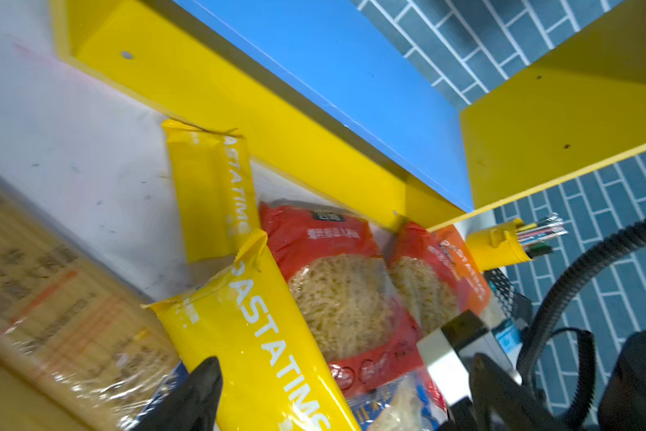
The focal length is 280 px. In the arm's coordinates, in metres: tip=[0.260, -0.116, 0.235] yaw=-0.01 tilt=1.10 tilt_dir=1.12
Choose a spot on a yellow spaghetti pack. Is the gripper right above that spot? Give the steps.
Yellow spaghetti pack: at (237, 320)
Where the gripper would land: (184, 363)
Gap right in the picture: about 0.008 m
Gap up in the picture: about 0.025 m
Picture right, in the arm's axes = (cos(yaw), sin(yaw)) = (cos(-0.01), sin(-0.01)) = (1.000, -0.010)
Picture up, in the arm's axes = (-sin(yaw), cos(yaw)) = (0.010, 1.000)
Move = gap right * picture right + gap up * picture up = 0.008 * (1.000, -0.010) + 0.025 * (0.010, 1.000) = (0.008, 0.025) m
New position = tip + move = (0.260, -0.116) + (0.008, 0.025) = (0.268, -0.091) m
Length of the move = sqrt(0.008^2 + 0.025^2) = 0.026 m
Lined up (within 0.02 m)? 0.026 >= 0.02, so no
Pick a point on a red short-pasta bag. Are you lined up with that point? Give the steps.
Red short-pasta bag: at (322, 246)
Where the gripper would land: (184, 363)
Gap right in the picture: about 0.113 m
Gap up in the picture: about 0.110 m
Picture right, in the arm's axes = (cos(yaw), sin(yaw)) = (cos(-0.01), sin(-0.01)) = (1.000, -0.010)
Picture up, in the arm's axes = (-sin(yaw), cos(yaw)) = (0.010, 1.000)
Move = gap right * picture right + gap up * picture up = 0.113 * (1.000, -0.010) + 0.110 * (0.010, 1.000) = (0.114, 0.109) m
New position = tip + move = (0.260, -0.116) + (0.114, 0.109) = (0.374, -0.007) m
Length of the move = sqrt(0.114^2 + 0.109^2) = 0.158 m
Lined up (within 0.02 m)? 0.158 >= 0.02, so no
